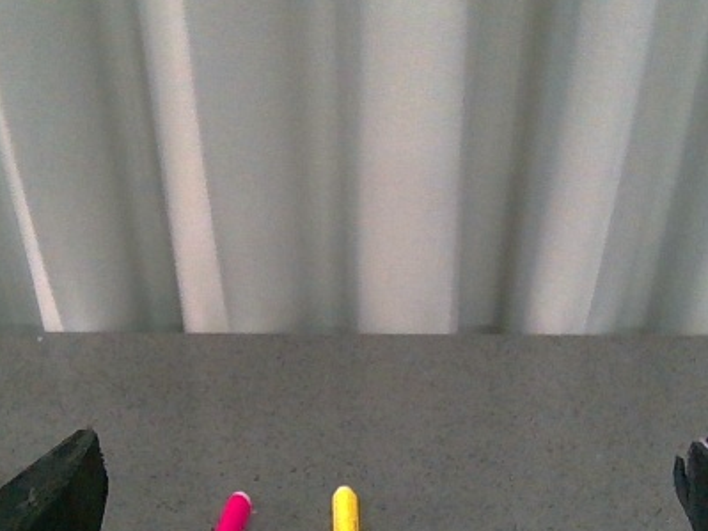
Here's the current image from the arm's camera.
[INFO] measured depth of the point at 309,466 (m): 0.491
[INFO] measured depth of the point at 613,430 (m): 0.531
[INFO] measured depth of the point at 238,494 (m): 0.457
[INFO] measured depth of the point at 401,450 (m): 0.506
